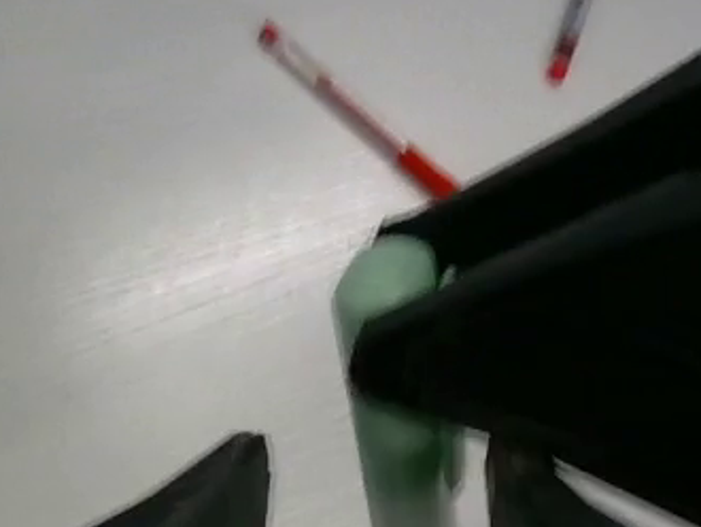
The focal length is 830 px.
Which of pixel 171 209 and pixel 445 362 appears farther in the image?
pixel 171 209

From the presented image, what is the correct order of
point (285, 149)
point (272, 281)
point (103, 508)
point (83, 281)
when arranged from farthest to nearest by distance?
point (285, 149) → point (272, 281) → point (83, 281) → point (103, 508)

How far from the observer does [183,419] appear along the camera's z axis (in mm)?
322

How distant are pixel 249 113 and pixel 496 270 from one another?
27.7 centimetres

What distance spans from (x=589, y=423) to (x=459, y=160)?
29.2cm

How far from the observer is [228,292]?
0.345 m

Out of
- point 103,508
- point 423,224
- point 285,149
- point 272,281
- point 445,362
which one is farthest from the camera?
point 285,149

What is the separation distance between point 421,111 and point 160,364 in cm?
17.3

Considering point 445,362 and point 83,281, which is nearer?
point 445,362

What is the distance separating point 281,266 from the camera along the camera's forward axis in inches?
14.03

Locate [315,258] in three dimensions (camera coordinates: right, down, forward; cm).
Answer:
(-1.5, -0.2, 36.2)

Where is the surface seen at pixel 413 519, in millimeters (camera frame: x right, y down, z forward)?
(11, 47, 148)

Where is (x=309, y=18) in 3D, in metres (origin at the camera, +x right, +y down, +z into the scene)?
(-0.019, -0.113, 0.404)

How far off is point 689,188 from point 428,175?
0.283 meters

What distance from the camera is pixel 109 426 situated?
313 mm

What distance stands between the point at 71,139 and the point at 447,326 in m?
0.269

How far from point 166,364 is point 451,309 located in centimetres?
23.0

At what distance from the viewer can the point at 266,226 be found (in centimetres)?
36.1

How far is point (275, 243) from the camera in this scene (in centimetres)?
35.9

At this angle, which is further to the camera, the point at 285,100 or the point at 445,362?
the point at 285,100

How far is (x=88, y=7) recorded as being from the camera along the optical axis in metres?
0.372

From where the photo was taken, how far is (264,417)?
1.087 ft

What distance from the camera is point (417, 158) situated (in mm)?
386
